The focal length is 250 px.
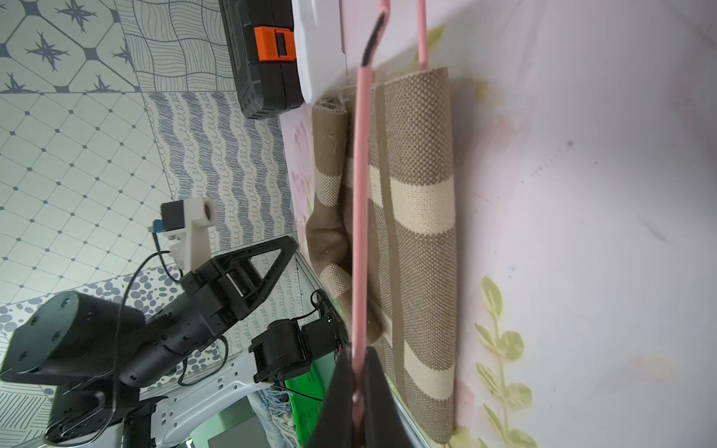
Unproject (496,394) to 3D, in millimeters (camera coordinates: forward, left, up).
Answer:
(180, -101, -116)

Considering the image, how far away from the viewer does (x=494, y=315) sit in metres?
0.17

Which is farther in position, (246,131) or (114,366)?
(246,131)

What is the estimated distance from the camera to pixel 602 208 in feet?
0.35

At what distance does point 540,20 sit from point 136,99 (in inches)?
25.97

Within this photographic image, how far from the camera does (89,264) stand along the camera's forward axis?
1.749ft

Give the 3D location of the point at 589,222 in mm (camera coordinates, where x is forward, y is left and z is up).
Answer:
(112, -105, -1)

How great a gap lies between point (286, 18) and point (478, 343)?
1.368ft

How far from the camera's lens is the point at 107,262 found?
0.55 m

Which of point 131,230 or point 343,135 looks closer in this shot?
point 343,135

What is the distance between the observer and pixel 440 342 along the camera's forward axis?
0.19 metres

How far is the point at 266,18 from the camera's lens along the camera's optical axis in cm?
33.1

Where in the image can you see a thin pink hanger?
[360,193]

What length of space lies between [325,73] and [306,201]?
0.29 m

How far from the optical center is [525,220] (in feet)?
0.45

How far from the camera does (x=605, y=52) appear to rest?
0.10 m

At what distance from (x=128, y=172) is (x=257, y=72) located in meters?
0.40
